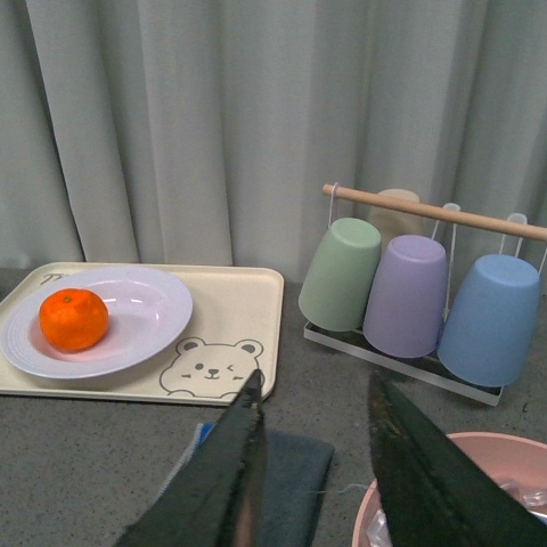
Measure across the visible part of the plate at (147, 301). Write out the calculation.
True size ≈ 22.3 cm
Edges: (0, 348), (191, 297)
Size in the image = √((191 − 0)² + (348 − 297)²) = 198 px
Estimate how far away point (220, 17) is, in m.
0.523
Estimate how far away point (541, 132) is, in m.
0.540
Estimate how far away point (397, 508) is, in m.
0.086
